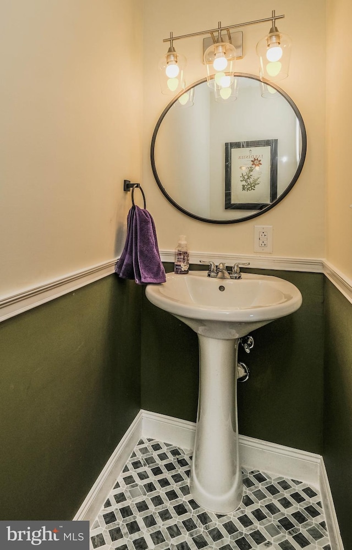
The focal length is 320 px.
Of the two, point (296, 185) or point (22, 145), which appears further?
point (296, 185)

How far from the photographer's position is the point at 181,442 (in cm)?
162

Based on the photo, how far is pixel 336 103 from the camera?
116 cm

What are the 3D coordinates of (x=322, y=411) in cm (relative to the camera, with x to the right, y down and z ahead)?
(63, 59, 140)

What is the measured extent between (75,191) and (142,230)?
348 millimetres

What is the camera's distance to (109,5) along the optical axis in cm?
122

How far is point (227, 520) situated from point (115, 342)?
2.62ft

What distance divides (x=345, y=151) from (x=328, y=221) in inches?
12.9

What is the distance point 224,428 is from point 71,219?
38.0 inches

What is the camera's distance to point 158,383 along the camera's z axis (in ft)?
5.45

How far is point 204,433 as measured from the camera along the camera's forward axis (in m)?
1.29

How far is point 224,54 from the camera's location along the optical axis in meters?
1.34

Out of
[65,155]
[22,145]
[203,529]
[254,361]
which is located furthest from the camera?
[254,361]

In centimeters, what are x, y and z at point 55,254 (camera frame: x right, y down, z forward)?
(-36, -6, 98)

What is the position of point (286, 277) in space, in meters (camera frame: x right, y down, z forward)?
(0.48, 0.01, 1.41)

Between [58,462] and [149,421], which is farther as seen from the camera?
[149,421]

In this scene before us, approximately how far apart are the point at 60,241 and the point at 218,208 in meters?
0.77

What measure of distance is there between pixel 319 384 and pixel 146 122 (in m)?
1.45

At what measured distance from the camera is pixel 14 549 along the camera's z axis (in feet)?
2.75

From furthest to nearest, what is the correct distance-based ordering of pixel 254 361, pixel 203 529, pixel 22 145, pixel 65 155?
pixel 254 361
pixel 203 529
pixel 65 155
pixel 22 145

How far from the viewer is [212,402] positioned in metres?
1.26

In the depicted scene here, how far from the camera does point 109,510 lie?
124cm

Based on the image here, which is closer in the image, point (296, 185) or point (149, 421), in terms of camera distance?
point (296, 185)
